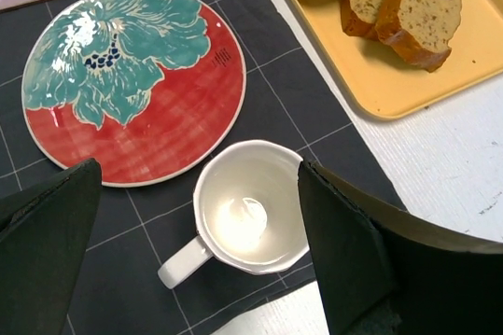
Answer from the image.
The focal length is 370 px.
Centering the tool tip on the bread at pixel <418, 20> calls for a sideways translation of 205 mm right.
I need to move sideways to line up with the white mug, and the move is 34 mm right.
The separation between the fingertips and the yellow tray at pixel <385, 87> measures 304 mm.
The approach-axis offset between the TCP and the plate at pixel <134, 77> is 194 mm.
Laterally, the plate at pixel <134, 77> lies away from the gripper tips by 77 mm left.
